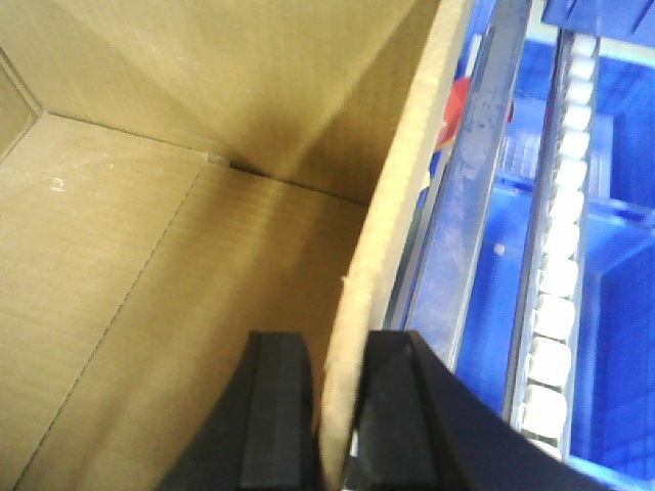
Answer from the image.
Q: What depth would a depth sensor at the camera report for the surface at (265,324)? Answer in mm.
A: 296 millimeters
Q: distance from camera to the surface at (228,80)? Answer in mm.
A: 279 millimeters
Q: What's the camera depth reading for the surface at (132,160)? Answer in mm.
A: 357 millimeters
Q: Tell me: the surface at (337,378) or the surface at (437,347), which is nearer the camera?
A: The surface at (337,378)
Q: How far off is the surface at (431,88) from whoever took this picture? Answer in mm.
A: 123 millimeters
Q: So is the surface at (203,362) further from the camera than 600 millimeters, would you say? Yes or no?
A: No
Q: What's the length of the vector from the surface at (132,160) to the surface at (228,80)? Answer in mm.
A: 118 millimeters
